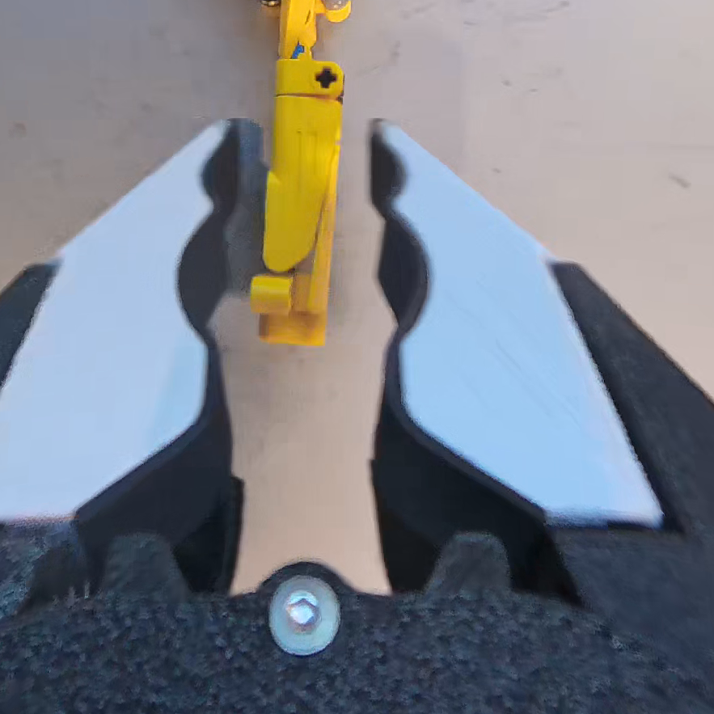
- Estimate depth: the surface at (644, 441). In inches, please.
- About 3.0 in.
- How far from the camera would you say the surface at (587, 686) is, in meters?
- Approximately 0.057 m.
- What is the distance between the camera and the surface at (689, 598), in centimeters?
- Roughly 6.6 cm from the viewpoint.
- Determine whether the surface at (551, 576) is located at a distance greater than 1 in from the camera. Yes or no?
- Yes.
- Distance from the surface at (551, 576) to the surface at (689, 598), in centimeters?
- Roughly 1.2 cm.
